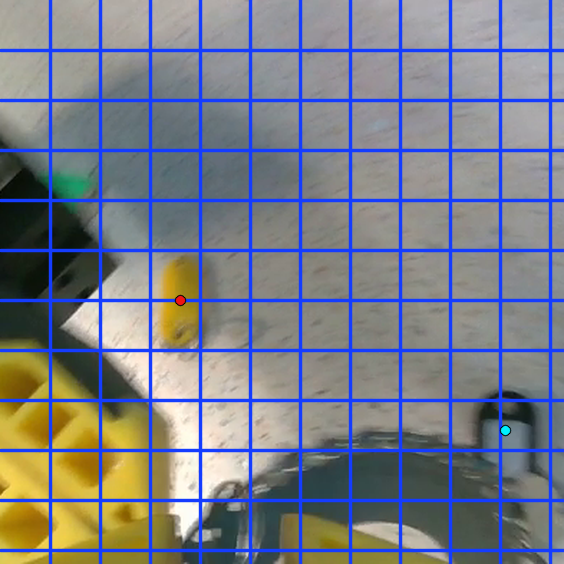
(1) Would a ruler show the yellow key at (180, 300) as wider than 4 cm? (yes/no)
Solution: no
